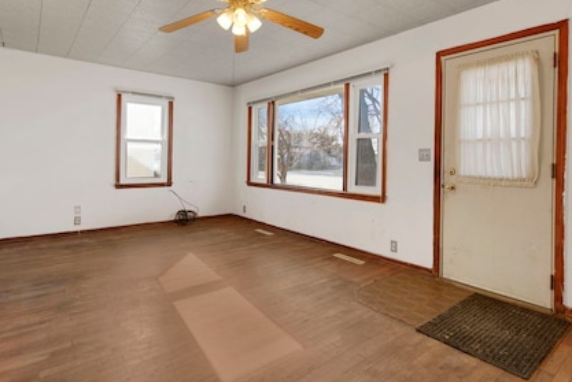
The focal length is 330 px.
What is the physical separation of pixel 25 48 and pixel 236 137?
3455 millimetres

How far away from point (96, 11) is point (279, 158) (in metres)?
3.35

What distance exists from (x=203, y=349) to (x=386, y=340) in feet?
3.90

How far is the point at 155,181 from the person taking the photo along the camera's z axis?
5716 mm

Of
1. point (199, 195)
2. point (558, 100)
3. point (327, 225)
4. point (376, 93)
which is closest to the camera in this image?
point (558, 100)

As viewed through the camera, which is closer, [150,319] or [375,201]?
[150,319]

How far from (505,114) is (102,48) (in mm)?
4708

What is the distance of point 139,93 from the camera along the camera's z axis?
530 cm

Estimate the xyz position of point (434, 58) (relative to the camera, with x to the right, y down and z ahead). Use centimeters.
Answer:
(153, -139, 327)

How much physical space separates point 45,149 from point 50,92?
0.82m

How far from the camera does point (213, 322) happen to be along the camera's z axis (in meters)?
2.55

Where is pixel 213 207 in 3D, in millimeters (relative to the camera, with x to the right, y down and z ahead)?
(-1397, 266, 6470)

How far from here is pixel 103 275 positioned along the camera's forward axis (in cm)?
340

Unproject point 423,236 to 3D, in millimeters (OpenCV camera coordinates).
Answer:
(1437, 444, 3537)

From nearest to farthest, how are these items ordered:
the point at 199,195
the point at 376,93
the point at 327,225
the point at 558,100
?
1. the point at 558,100
2. the point at 376,93
3. the point at 327,225
4. the point at 199,195

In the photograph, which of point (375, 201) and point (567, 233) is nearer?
point (567, 233)

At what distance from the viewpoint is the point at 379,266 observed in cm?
378

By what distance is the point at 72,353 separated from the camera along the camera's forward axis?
214 cm

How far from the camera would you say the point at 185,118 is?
5.91 metres

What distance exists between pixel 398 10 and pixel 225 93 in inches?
161

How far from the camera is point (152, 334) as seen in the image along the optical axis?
2381 millimetres

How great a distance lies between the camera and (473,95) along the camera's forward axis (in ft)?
9.84

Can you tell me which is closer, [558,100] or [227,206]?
[558,100]
